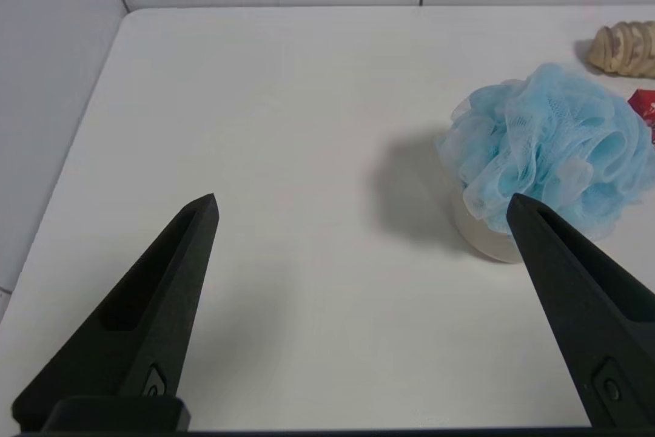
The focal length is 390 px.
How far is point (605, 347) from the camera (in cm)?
7.8
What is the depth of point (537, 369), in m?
0.300
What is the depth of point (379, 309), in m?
0.325
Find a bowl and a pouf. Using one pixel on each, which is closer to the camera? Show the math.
Bowl: pixel (480, 237), depth ≈ 32.1 cm
Pouf: pixel (553, 146), depth ≈ 23.6 cm
Compare the depths: 23.6 < 32.1
Closer: pouf
